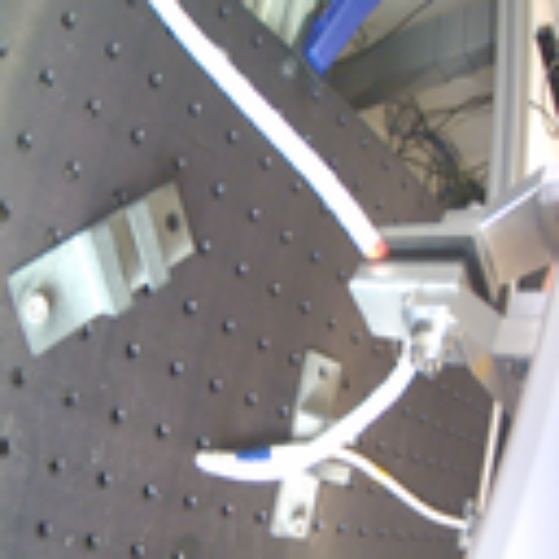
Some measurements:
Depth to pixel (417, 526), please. It's roughly 0.366 metres from the lens.
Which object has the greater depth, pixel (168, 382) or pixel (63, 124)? My answer is pixel (168, 382).
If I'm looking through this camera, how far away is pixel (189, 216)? Depth: 0.235 metres.
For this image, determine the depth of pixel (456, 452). Somewhere near 0.403 metres.
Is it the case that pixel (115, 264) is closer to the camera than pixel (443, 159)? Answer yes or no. yes
